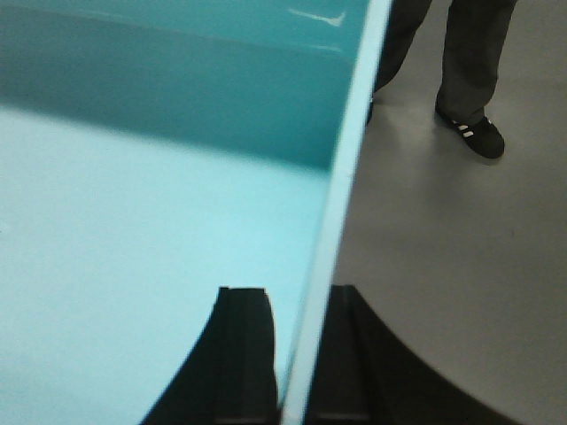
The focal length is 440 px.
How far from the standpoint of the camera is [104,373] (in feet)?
0.706

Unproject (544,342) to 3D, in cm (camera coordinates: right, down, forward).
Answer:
(68.5, 38.0, 115.2)

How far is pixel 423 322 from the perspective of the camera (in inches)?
46.05

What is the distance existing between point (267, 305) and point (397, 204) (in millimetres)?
1297

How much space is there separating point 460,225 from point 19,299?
127.0cm

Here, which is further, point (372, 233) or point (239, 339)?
point (372, 233)

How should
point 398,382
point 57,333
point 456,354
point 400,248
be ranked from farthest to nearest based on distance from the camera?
point 400,248 > point 456,354 > point 57,333 > point 398,382

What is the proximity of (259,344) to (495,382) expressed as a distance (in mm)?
1224

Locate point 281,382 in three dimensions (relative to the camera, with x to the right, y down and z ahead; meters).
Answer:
(0.000, 0.036, 0.086)

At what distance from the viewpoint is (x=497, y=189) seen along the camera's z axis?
1.368 meters

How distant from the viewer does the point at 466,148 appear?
1473mm

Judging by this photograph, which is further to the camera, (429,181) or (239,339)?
(429,181)

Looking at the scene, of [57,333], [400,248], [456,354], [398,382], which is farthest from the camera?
[400,248]

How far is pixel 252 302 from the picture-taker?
0.106 m

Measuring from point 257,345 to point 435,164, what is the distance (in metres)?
1.435

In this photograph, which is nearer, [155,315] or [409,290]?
[155,315]

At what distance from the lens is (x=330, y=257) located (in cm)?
11.6

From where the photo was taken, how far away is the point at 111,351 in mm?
215

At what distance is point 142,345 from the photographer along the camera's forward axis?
0.216m

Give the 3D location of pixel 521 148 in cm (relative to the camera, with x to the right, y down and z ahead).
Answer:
(78.7, -16.1, 145.2)

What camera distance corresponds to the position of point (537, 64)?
1633mm

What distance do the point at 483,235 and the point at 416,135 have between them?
0.405m

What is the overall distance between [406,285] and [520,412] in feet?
1.320
